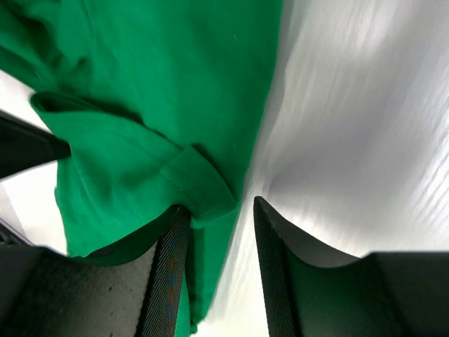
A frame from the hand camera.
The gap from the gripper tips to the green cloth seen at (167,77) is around 6.9 cm.
